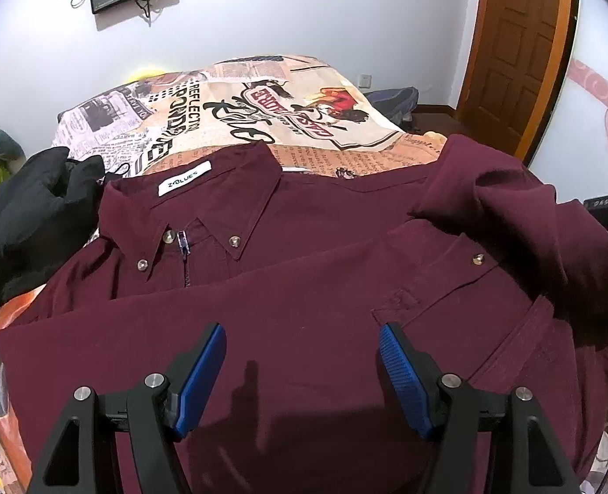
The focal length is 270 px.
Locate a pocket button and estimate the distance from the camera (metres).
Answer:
(478, 260), 0.158 metres

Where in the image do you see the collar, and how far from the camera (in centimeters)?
[198, 199], 24.2 centimeters

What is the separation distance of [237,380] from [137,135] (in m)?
0.499

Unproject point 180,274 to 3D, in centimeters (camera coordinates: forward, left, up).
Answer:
(20.4, 10.2, -2.2)

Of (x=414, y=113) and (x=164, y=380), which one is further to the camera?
(x=414, y=113)

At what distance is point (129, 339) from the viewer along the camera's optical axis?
0.518 ft

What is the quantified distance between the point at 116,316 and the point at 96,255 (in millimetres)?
78

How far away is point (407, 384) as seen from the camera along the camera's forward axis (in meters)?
0.075

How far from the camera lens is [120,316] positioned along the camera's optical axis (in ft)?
0.556

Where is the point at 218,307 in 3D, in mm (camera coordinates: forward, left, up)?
(180, 60, -42)

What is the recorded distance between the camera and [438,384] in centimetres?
6.7

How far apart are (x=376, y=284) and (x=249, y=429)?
124 mm

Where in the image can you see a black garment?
(26,225)

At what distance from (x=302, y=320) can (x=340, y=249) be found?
68 mm

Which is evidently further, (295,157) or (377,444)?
(295,157)

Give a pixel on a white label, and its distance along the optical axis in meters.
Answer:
[184,179], 0.257 meters

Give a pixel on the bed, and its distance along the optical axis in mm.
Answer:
(259, 102), 505 mm

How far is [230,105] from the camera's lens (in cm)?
49.1

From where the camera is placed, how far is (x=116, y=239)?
203 millimetres

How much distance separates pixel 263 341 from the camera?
0.161m

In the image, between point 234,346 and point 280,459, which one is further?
point 234,346

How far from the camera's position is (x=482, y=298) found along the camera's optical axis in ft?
0.470
